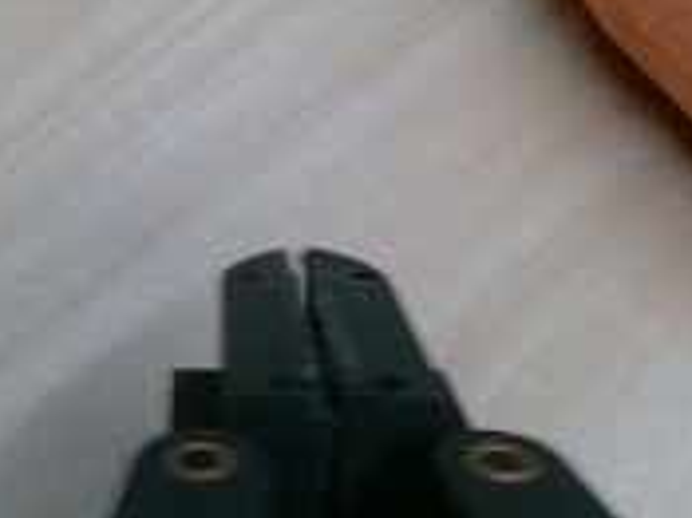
[request] I'd like to know how much farther the point at (x=369, y=77) is than the point at (x=187, y=282) from where the camera is. A rough figure will do. Reply in plain English.
[reply] Close to 28 millimetres.
[request] Distance of the point at (x=369, y=77) relative to the point at (x=187, y=282)? A rough figure will do. Reply in plain English.
[reply] Approximately 56 millimetres.
[request] How far away from the viewer does the point at (x=53, y=262) sit? A rough figure will do. Reply in plain English.
[reply] 135 millimetres, roughly.
[request] What's the camera depth reading for the point at (x=349, y=243)? A rough figure will do. Reply in plain English.
[reply] About 149 millimetres from the camera.
